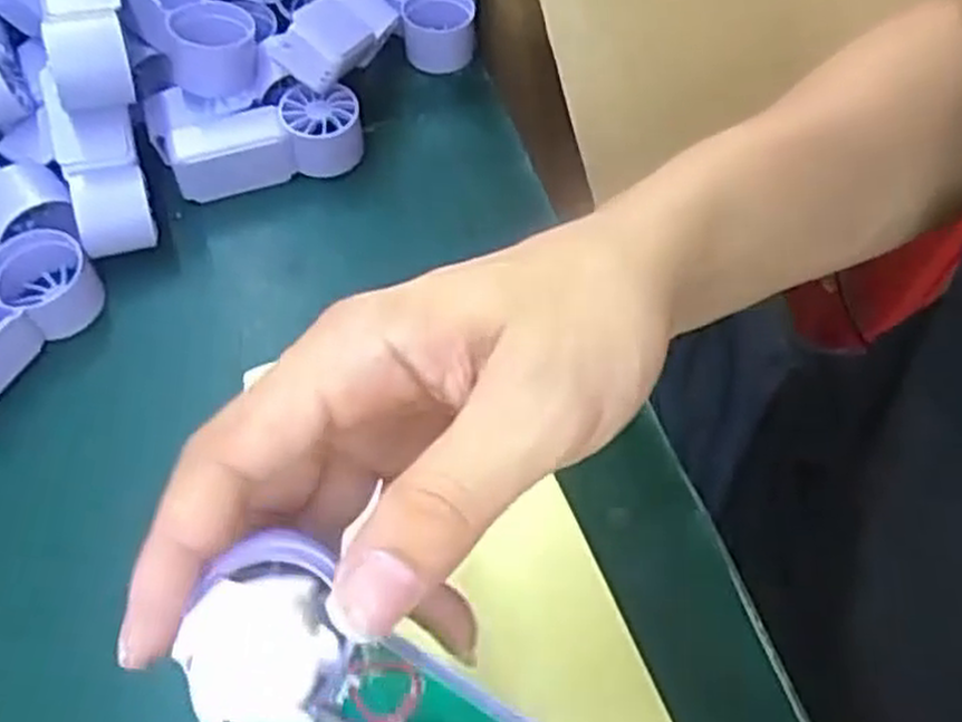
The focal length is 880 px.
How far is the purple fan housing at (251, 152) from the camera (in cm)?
43.3
